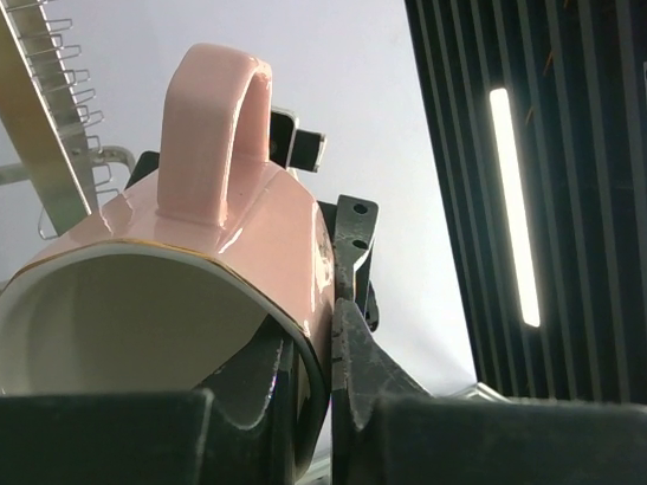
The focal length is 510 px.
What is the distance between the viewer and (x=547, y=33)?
2.26m

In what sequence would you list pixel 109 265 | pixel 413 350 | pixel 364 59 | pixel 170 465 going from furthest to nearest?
pixel 413 350
pixel 364 59
pixel 109 265
pixel 170 465

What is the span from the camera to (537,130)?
235.3 centimetres

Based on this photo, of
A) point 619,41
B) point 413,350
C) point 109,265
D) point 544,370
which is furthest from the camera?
point 544,370

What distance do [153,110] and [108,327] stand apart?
68.8 cm

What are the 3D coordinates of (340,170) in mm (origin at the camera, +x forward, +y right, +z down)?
(877, 28, -122)

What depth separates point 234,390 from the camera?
0.08 metres

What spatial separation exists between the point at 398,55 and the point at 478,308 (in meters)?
2.54

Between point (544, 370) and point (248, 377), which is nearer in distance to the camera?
point (248, 377)

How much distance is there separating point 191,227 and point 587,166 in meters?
2.44

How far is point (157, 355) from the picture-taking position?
151 mm

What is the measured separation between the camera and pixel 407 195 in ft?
3.04

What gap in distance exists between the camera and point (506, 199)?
2536 millimetres

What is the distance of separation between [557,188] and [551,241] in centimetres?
27.6

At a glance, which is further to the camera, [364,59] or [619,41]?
[619,41]

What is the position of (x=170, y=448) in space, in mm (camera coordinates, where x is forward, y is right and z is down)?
(31, -10, 13)

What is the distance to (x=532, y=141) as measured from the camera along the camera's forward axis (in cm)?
245.9

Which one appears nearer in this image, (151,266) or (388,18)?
(151,266)

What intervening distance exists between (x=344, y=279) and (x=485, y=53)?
263.8cm

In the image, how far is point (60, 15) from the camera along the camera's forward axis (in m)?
0.71

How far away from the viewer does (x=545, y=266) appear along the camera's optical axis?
8.430 ft

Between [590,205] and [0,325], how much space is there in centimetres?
248.0

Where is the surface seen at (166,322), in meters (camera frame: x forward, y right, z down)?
(0.149, -0.046, 0.023)
